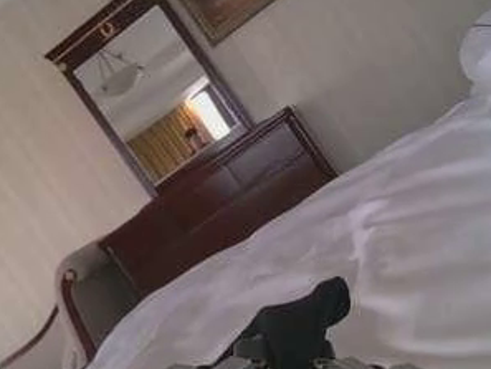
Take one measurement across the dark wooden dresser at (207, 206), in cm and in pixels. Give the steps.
Real span ≈ 115.0 cm
Edges: (119, 267), (310, 137)
Span in pixels = sqrt((310 - 119)^2 + (267 - 137)^2) = 231 px
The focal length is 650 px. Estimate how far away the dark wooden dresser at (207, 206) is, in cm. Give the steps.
Depth = focal length * real span / span in pixels = 650 * 115.0 / 231 = 323.6 cm
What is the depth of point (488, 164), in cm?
68.1
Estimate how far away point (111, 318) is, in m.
3.232
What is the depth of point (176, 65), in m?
3.495
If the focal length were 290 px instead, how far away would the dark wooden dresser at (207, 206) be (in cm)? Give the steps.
Depth = focal length * real span / span in pixels = 290 * 115.0 / 231 = 144.4 cm
